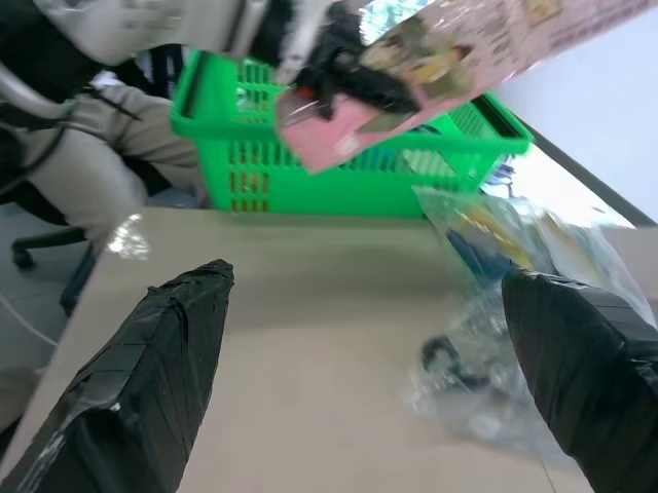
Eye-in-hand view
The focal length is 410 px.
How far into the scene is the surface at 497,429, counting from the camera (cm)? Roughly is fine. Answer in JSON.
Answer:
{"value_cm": 29}
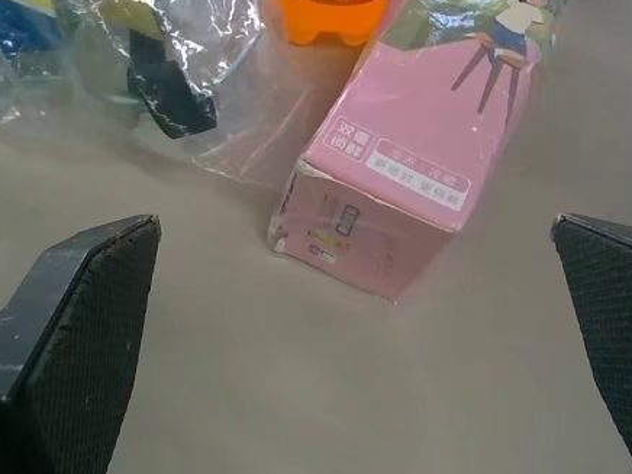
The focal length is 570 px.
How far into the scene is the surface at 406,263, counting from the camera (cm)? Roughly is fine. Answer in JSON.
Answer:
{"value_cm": 17}
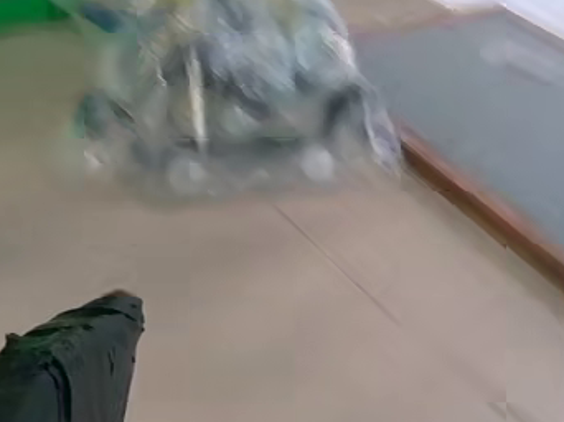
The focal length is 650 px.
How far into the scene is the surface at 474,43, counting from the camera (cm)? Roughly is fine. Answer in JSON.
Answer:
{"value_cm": 62}
